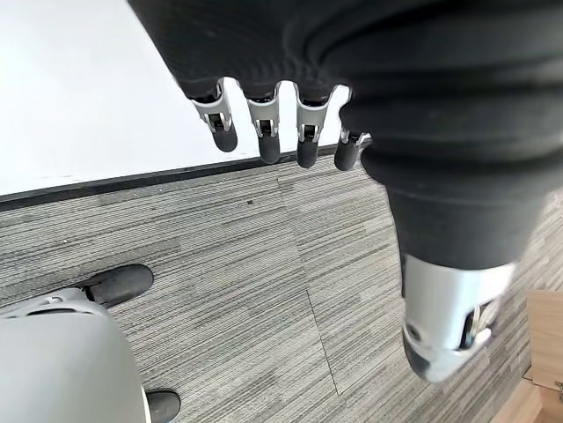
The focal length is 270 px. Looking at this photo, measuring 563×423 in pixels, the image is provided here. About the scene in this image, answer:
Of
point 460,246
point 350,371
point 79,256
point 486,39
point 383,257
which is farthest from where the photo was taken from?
point 383,257

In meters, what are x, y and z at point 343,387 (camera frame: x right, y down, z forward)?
(0.148, 0.430, 0.750)

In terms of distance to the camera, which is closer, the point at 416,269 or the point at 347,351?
the point at 416,269

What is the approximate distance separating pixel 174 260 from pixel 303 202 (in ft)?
1.168

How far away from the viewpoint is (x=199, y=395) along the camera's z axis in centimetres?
57.2

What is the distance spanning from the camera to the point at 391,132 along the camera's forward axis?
0.199ft

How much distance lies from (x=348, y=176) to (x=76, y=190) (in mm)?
670

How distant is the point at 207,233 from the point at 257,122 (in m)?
0.498

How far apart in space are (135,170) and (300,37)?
20.96 inches

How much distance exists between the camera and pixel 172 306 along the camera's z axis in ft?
1.861

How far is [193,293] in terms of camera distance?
589 millimetres

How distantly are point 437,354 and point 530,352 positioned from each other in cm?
159.2

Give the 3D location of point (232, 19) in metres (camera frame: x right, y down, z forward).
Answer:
(-0.013, -0.047, 0.064)

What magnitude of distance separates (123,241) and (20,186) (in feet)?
0.564

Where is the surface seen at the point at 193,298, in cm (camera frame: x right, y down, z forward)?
(-20.0, 15.0, 58.8)

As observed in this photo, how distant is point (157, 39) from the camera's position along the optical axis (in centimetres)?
7.3

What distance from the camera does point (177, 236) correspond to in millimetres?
586

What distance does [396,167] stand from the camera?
64mm

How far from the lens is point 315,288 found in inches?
29.14

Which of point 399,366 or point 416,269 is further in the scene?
point 399,366

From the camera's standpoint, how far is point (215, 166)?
63.8cm

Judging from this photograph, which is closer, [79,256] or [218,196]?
[79,256]

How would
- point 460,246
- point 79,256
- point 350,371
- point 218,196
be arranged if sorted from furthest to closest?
point 350,371
point 218,196
point 79,256
point 460,246
